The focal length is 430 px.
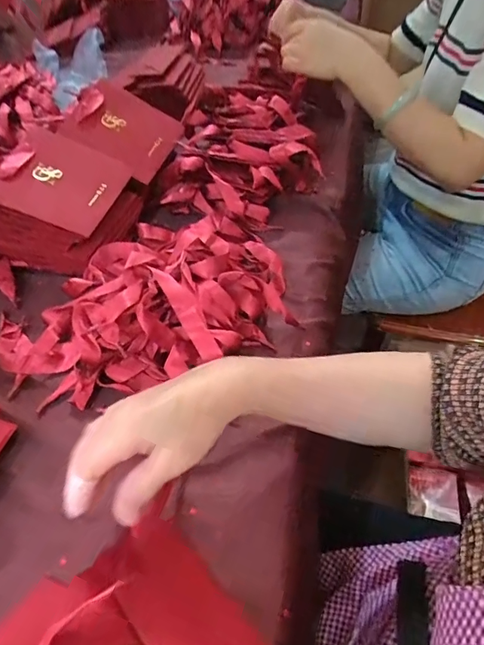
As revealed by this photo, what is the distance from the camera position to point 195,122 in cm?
67.2

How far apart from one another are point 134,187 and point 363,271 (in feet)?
1.61

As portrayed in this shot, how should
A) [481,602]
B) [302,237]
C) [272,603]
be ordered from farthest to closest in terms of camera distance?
[302,237] > [272,603] > [481,602]

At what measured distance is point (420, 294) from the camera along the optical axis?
0.84 m

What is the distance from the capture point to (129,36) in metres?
1.06

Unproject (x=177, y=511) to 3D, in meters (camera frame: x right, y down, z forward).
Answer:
(-0.054, 0.158, 0.360)

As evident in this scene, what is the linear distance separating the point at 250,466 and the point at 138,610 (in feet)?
0.48

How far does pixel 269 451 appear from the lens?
1.331 ft

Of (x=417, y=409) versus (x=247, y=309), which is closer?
(x=417, y=409)

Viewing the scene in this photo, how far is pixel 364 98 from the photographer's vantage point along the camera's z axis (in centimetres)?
82.4

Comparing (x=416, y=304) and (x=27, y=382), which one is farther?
(x=416, y=304)

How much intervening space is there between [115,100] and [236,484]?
56.8 cm

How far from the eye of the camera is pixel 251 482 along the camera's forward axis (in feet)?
1.28

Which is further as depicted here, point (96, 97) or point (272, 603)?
point (96, 97)

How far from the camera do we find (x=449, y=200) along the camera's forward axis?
0.75m

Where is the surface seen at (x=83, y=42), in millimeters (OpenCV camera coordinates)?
(-314, -557, 855)

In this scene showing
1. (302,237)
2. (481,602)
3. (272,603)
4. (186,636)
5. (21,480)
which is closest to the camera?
(481,602)

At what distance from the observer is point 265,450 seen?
1.330 feet

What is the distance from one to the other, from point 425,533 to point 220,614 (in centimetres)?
34.3

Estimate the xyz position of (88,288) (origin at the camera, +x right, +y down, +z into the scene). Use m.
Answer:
(-0.176, -0.039, 0.493)

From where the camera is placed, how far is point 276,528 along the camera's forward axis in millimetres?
372

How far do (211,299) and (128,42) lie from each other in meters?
0.96

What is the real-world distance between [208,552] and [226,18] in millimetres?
1084
